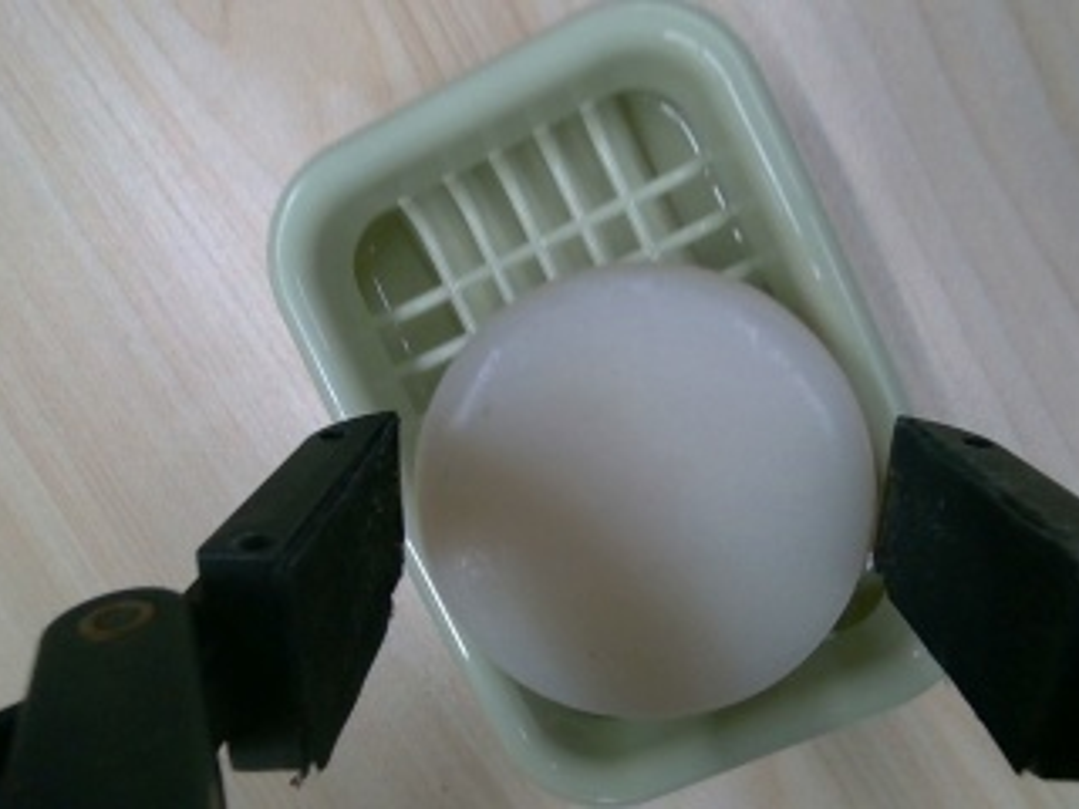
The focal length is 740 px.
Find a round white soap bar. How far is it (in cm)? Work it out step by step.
Location: (645, 483)
Opposite edges: (419, 492), (875, 492)
Size in pixels = 875 - 419 = 456 px
Real size ≈ 4.9 cm
Distance from the camera = focal length * real size / size in pixels = 740 * 4.9 / 456 = 8.0 cm
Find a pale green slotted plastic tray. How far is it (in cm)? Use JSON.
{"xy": [598, 156], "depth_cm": 12.3}
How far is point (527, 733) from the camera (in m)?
0.125
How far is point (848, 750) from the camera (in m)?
0.155
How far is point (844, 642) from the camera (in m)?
0.127
